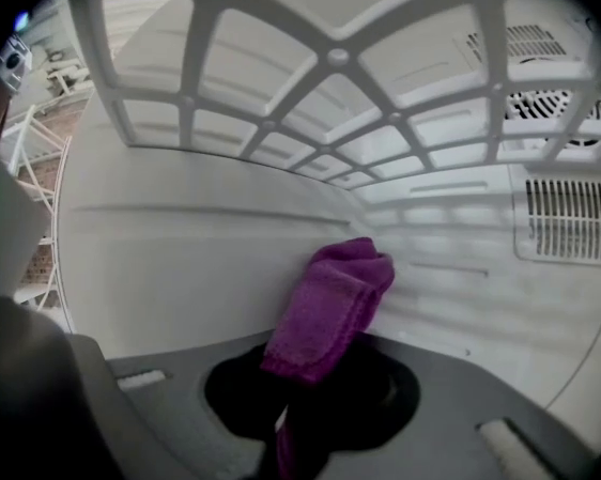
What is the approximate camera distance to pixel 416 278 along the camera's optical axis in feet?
0.344

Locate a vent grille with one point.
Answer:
[572, 221]

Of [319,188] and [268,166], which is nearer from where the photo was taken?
[268,166]

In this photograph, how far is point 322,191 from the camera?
11.4cm

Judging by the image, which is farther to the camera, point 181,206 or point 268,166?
point 268,166

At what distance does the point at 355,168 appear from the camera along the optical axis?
9.0 cm

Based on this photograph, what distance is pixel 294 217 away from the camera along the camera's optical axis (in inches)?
4.00

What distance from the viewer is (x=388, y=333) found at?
4.67 inches

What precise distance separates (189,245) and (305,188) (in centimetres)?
7.5

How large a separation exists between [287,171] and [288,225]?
3.3 cm

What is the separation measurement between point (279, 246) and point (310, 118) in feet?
0.327

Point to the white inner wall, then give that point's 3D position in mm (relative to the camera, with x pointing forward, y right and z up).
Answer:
(181,246), at (66, -55, -2)

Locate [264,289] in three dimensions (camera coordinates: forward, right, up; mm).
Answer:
(91, -21, -28)

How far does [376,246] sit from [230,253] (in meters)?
0.116

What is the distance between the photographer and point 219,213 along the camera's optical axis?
76 millimetres

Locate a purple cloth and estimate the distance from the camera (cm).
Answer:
(332, 305), 7.7 cm

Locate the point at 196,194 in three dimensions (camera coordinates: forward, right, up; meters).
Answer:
(0.069, -0.049, 0.022)

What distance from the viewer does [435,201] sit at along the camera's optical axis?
94 millimetres

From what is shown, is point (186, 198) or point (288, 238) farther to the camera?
point (288, 238)

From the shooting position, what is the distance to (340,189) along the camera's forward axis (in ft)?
0.408
